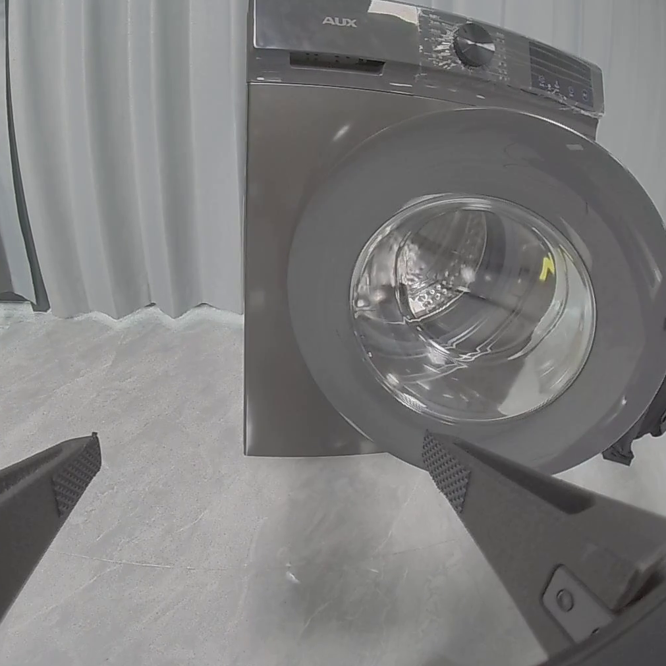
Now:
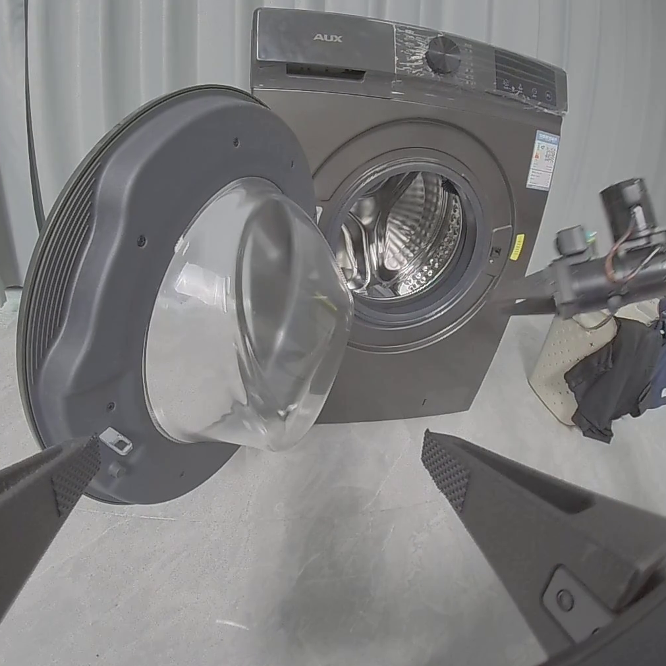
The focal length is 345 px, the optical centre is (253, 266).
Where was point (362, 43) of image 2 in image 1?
[380, 28]
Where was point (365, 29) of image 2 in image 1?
[382, 13]
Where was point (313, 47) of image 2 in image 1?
[323, 32]
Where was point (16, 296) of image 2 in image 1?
[5, 304]
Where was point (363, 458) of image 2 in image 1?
[373, 493]
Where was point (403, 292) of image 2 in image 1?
[414, 312]
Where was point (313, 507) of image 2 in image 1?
[319, 551]
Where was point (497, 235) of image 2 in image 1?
[526, 252]
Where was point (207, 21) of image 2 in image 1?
[200, 13]
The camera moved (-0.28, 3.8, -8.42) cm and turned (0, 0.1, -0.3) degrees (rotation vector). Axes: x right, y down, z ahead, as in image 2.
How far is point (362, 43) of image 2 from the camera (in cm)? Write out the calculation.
In image 1: (380, 28)
Lens distortion: too large to triangulate
Estimated depth ≈ 44.5 cm
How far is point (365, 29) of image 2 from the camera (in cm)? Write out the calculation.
In image 1: (382, 13)
Lens distortion: too large to triangulate
Estimated depth ≈ 44.0 cm
